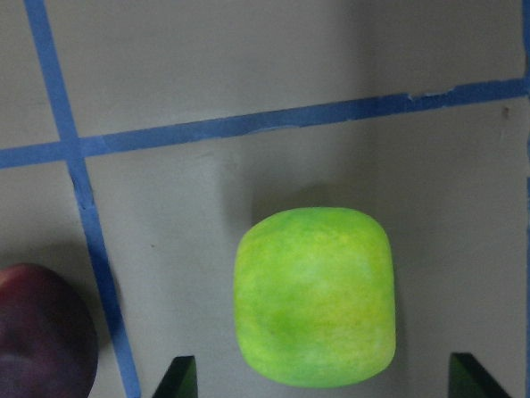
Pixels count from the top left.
Is the gripper pointing at the green apple at x=314, y=296 tightly enough, meaning within 14 millimetres? (Y/N) N
Which way must you shift to be aligned with the dark maroon apple at x=39, y=344: left or right? left
